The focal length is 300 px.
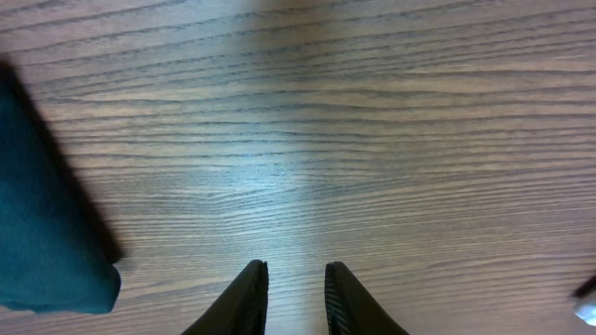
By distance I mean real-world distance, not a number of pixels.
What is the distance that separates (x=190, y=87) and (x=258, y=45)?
1.71 inches

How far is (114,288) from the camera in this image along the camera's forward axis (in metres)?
0.23

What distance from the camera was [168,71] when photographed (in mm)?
155

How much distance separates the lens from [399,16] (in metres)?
0.14

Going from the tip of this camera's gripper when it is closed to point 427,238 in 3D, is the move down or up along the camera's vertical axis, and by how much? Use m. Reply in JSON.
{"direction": "down", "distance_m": 0.022}

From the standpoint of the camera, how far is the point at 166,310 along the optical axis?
0.912ft

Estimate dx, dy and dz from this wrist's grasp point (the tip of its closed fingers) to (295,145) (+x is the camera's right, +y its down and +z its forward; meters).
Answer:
(0.000, -0.047, 0.088)

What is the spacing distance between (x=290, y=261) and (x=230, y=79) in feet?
0.50

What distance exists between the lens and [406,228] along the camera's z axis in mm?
227

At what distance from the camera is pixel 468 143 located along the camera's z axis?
0.19m

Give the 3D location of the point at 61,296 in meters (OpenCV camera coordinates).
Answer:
(-0.161, 0.090, 0.206)

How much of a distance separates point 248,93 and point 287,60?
0.03 meters

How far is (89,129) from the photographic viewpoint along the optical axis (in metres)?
0.17

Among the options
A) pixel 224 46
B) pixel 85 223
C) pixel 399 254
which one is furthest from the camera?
pixel 399 254

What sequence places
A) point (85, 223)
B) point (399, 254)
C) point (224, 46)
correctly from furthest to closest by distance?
point (399, 254) → point (85, 223) → point (224, 46)

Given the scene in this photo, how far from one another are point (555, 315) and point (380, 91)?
1.071ft

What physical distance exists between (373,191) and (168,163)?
13.5 centimetres

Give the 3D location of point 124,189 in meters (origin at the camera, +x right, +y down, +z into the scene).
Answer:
(-0.112, 0.015, 0.197)

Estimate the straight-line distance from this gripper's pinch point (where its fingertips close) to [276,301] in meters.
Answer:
0.20

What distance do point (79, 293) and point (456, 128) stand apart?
0.27 metres

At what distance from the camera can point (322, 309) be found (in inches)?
11.27

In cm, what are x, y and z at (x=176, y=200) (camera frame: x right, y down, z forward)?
(-8.0, 2.3, 20.4)

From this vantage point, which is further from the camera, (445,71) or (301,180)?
(301,180)

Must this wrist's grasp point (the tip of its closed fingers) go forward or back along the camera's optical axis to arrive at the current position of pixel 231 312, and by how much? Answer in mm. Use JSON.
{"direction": "back", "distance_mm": 34}

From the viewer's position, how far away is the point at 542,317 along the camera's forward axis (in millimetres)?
309

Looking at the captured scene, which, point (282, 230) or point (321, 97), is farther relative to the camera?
point (282, 230)

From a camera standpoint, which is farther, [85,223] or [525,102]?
[85,223]
